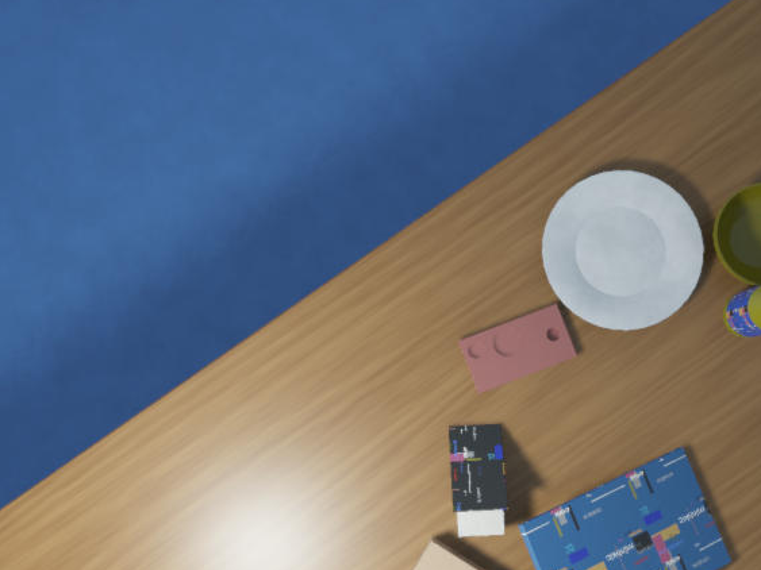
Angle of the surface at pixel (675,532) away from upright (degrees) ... 70
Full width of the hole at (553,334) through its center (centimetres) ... 1.6
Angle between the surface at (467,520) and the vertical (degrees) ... 90
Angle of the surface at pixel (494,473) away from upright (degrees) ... 57
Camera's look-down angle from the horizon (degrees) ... 83
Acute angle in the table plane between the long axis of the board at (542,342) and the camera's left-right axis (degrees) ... 21
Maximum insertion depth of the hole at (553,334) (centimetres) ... 0.8
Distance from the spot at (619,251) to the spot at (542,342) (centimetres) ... 13.8
